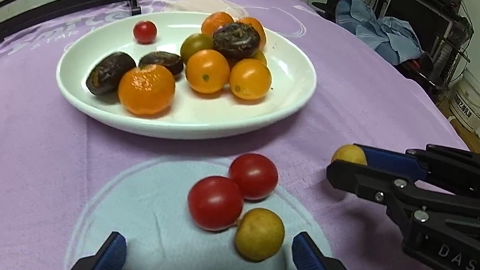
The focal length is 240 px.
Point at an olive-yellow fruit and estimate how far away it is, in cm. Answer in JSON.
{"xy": [260, 235], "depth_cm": 11.4}
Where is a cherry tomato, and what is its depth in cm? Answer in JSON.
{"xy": [145, 32], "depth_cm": 25.0}
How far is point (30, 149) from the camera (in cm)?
15.6
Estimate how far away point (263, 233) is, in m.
0.114
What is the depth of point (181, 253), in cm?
12.5
